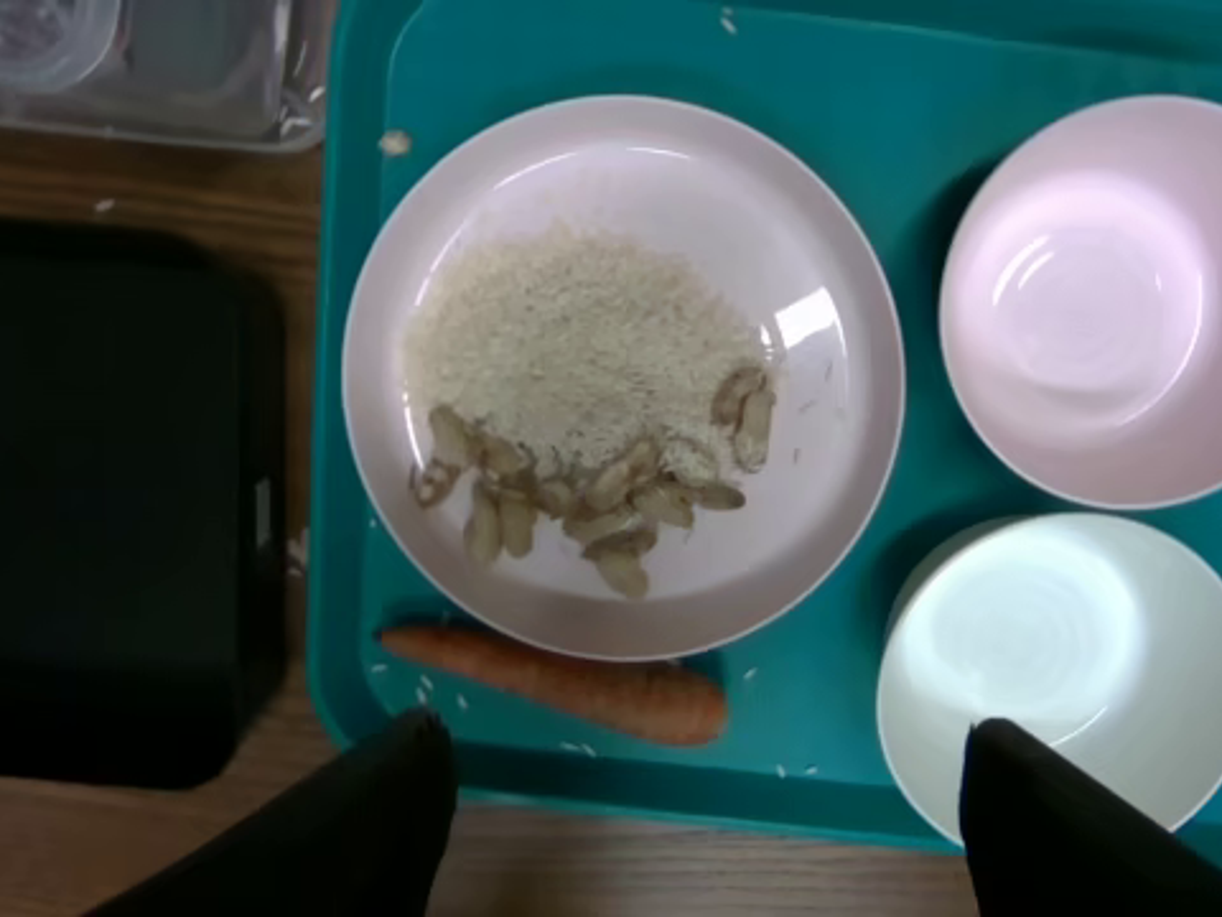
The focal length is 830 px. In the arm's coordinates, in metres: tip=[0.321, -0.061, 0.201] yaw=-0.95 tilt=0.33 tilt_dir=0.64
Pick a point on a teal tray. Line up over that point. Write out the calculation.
Teal tray: at (902, 87)
Going straight down, the gripper lands at: (711, 486)
Gap right in the image: about 0.064 m
Gap up in the image: about 0.135 m
Image right, in the arm's axes = (cos(yaw), sin(yaw)) = (cos(-0.95), sin(-0.95)) = (0.582, -0.813)
Image up, in the arm's axes = (-sin(yaw), cos(yaw)) = (0.813, 0.582)
Move = gap right * image right + gap up * image up = 0.064 * (0.582, -0.813) + 0.135 * (0.813, 0.582) = (0.147, 0.027) m
Goal = tip + move = (0.321, -0.061) + (0.147, 0.027) = (0.468, -0.034) m
Distance to move = sqrt(0.147^2 + 0.027^2) = 0.149 m
Lined up before the move (within 0.02 m)? 0.149 >= 0.02, so no
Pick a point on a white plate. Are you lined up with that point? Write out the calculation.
White plate: at (647, 169)
Going straight down, the gripper lands at: (711, 486)
Gap right in the image: about -0.022 m
Gap up in the image: about 0.107 m
Image right, in the arm's axes = (cos(yaw), sin(yaw)) = (cos(-0.95), sin(-0.95)) = (0.582, -0.813)
Image up, in the arm's axes = (-sin(yaw), cos(yaw)) = (0.813, 0.582)
Move = gap right * image right + gap up * image up = -0.022 * (0.582, -0.813) + 0.107 * (0.813, 0.582) = (0.074, 0.080) m
Goal = tip + move = (0.321, -0.061) + (0.074, 0.080) = (0.395, 0.019) m
Distance to move = sqrt(0.074^2 + 0.080^2) = 0.109 m
Lined up (within 0.02 m)? 0.109 >= 0.02, so no
